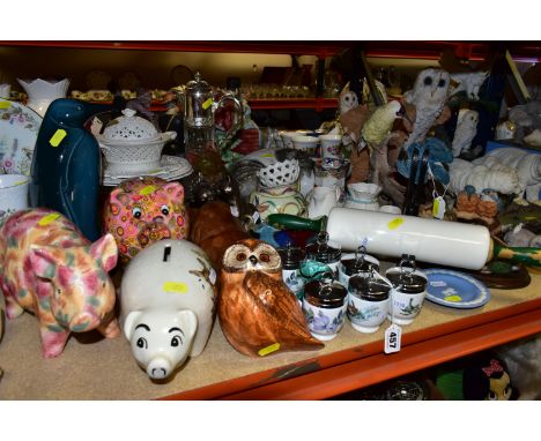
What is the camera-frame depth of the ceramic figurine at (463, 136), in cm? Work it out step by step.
Opposite edges: (468, 109), (457, 157)
Physical size parallel to the image plane: about 17.6 cm
Size in the image = sqrt((468 - 457)^2 + (157 - 109)^2) = 49 px
Focal length: about 460 px
Distance from the camera = focal length * physical size / size in the image = 460 * 17.6 / 49 = 165.2 cm
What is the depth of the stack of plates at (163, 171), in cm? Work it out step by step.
Opposite edges: (102, 173), (191, 166)
Physical size parallel to the image plane: about 23.7 cm
Size in the image = sqrt((191 - 102)^2 + (173 - 166)^2) = 89 px
Distance from the camera = focal length * physical size / size in the image = 460 * 23.7 / 89 = 122.5 cm
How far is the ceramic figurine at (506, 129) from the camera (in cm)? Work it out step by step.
Opposite edges: (495, 130), (516, 130)
Physical size parallel to the image plane: about 8.1 cm
Size in the image = 516 - 495 = 21 px
Distance from the camera = focal length * physical size / size in the image = 460 * 8.1 / 21 = 177.4 cm
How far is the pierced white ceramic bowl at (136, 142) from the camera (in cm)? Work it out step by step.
Opposite edges: (142, 117), (111, 176)
Physical size parallel to the image plane: about 17.1 cm
Size in the image = sqrt((142 - 111)^2 + (176 - 117)^2) = 67 px
Distance from the camera = focal length * physical size / size in the image = 460 * 17.1 / 67 = 117.4 cm
